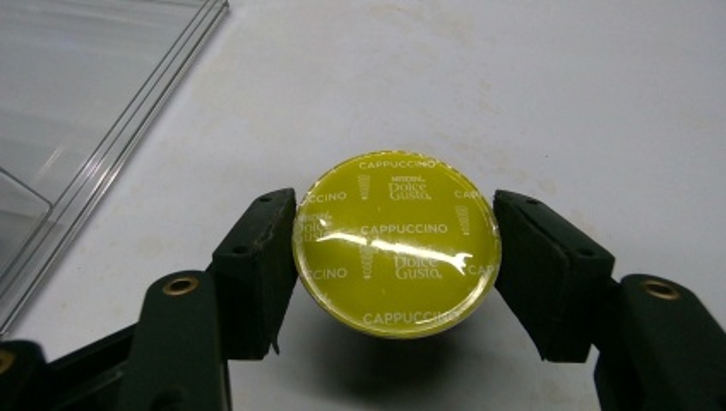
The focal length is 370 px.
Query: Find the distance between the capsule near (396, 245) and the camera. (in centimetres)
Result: about 8.1 centimetres
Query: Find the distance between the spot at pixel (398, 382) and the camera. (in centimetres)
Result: about 11.1 centimetres
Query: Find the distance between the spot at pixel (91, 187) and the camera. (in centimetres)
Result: about 14.7 centimetres
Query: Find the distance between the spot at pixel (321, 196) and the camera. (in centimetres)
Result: about 8.9 centimetres
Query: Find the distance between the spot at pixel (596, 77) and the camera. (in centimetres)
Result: about 18.1 centimetres
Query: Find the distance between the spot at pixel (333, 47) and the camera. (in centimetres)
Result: about 19.2 centimetres
